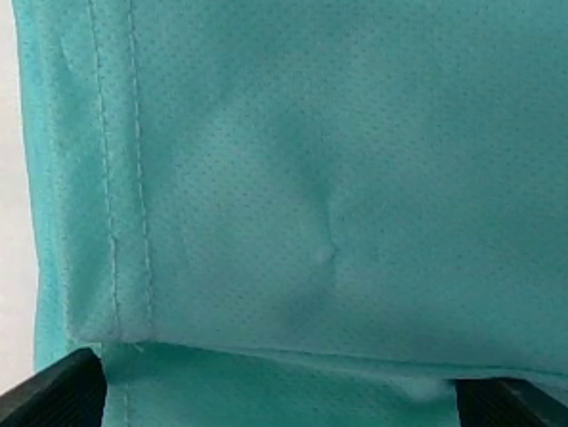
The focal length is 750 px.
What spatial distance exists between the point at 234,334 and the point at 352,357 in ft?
0.072

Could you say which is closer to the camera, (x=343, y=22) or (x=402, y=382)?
(x=343, y=22)

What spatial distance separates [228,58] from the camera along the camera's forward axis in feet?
0.380

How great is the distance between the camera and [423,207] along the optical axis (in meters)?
0.122

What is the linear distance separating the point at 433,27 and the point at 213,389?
0.251 feet

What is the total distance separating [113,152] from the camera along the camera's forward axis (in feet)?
0.402

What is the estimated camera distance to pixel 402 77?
0.114 m

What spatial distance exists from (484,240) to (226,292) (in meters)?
0.045

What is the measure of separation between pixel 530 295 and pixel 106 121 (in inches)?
2.95

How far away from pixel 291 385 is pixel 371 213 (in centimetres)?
3.8

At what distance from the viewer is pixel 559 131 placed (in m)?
0.113

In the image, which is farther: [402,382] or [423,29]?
[402,382]

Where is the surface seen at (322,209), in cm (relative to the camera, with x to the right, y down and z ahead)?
(0.6, -0.1, 12.5)

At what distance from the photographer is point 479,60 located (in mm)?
111

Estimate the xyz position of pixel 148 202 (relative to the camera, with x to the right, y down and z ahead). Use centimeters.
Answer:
(-2.3, -0.2, 12.5)

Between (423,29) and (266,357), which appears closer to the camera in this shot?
(423,29)

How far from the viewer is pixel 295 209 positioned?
12.5 cm

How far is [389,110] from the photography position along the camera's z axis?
117 mm

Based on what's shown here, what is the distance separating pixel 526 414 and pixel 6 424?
0.071m

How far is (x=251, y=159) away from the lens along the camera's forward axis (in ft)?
0.399

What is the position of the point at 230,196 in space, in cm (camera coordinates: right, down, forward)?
(-0.9, -0.3, 12.4)
